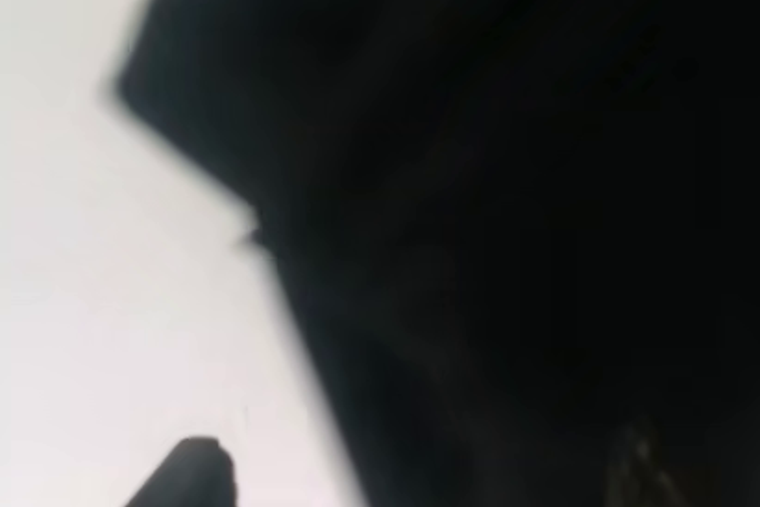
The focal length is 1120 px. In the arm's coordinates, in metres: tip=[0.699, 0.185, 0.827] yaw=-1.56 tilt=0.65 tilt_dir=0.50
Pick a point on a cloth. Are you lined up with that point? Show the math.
Cloth: at (551, 165)
Where the gripper would land if it went straight down: (546, 445)
Gap right in the picture ≈ 0.004 m
Gap up in the picture ≈ 0.049 m
Picture right, in the arm's axes = (cos(yaw), sin(yaw)) = (cos(-1.56), sin(-1.56)) = (0.011, -1.000)
Picture up, in the arm's axes = (-sin(yaw), cos(yaw)) = (1.000, 0.011)
Move = gap right × picture right + gap up × picture up = 0.004 × (0.011, -1.000) + 0.049 × (1.000, 0.011) = (0.049, -0.003) m
Target = tip + move = (0.699, 0.185) + (0.049, -0.003) = (0.748, 0.182) m
Distance to move = √(0.049² + (-0.003)²) = 0.049 m
Lined up (within 0.02 m)? 0.049 ≥ 0.02, so no
